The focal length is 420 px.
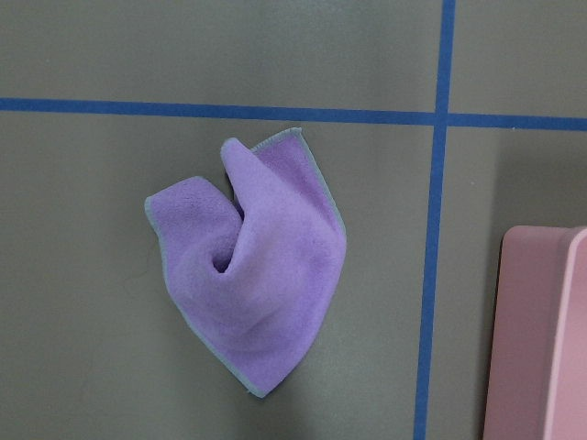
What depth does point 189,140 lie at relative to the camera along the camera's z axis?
340 millimetres

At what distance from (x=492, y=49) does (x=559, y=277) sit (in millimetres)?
184

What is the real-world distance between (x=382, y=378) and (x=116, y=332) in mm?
224

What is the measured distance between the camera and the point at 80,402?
0.360 m

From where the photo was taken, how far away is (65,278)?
13.85 inches

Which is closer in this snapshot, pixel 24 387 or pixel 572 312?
pixel 572 312

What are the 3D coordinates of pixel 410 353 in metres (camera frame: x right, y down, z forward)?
(0.095, 0.110, 0.347)

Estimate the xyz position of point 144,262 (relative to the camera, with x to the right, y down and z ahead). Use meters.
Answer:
(-0.123, 0.036, 0.349)

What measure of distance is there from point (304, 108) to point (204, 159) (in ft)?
0.293

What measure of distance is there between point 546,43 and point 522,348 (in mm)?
230

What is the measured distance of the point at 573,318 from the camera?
0.338m

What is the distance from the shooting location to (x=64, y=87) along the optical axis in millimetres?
340

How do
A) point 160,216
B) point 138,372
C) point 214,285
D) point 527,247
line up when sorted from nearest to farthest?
point 214,285 → point 527,247 → point 160,216 → point 138,372

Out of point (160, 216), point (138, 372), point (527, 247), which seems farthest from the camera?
point (138, 372)

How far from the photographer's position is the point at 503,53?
12.85 inches

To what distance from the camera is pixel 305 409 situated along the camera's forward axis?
0.354 meters

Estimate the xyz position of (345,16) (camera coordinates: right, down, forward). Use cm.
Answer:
(3.9, -15.7, 32.8)

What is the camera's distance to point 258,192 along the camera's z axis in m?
0.278

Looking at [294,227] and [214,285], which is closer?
[214,285]

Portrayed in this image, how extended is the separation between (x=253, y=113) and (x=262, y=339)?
17.9cm

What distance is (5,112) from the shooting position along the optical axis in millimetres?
343

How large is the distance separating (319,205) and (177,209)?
0.110 meters

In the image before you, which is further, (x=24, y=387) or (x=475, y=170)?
(x=24, y=387)
